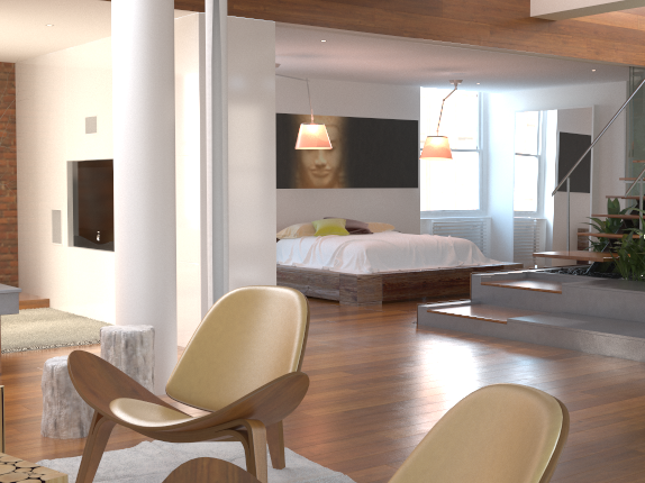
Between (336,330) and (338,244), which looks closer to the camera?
(336,330)

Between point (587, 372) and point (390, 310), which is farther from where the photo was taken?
point (390, 310)

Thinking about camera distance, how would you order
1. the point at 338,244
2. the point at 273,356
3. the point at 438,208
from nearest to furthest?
the point at 273,356 < the point at 338,244 < the point at 438,208

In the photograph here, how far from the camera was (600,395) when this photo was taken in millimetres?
5248

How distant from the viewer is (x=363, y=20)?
24.4 feet

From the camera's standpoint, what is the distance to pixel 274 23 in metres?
7.01

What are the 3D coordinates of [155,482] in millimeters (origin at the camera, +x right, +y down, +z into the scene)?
(-628, 912, 3842)

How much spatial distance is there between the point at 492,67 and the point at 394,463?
23.1 feet

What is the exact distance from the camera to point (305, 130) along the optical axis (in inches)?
372

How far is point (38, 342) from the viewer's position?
711cm

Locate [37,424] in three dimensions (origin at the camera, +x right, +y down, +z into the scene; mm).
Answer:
(-1338, 860, 4822)

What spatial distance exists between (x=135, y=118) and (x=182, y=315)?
204 centimetres

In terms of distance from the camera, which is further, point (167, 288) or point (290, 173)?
point (290, 173)

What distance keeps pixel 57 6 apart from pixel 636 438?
175 inches

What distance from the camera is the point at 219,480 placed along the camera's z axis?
2187 millimetres

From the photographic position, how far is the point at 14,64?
9597 millimetres

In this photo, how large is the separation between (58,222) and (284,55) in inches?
102

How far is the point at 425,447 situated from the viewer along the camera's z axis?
207 centimetres

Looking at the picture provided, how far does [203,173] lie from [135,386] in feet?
10.4

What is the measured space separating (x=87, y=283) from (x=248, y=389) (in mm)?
4946

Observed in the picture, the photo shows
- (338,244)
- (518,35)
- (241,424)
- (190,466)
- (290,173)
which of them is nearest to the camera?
(190,466)

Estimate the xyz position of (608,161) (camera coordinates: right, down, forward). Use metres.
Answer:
(3.45, -0.97, 11.82)

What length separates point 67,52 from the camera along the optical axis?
336 inches
